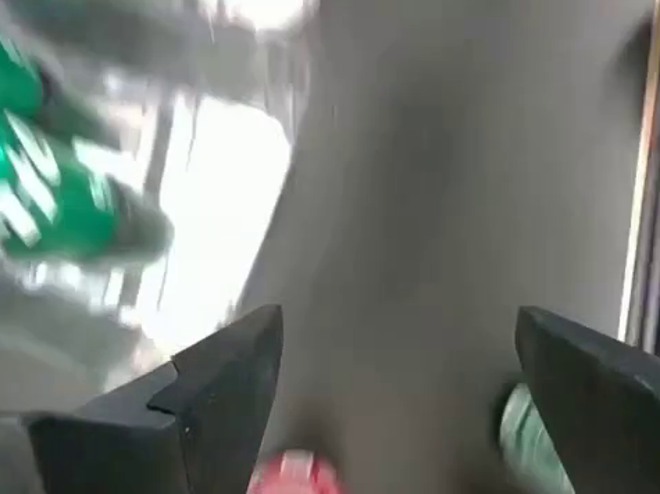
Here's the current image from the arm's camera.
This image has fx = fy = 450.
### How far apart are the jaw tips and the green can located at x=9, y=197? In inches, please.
6.5

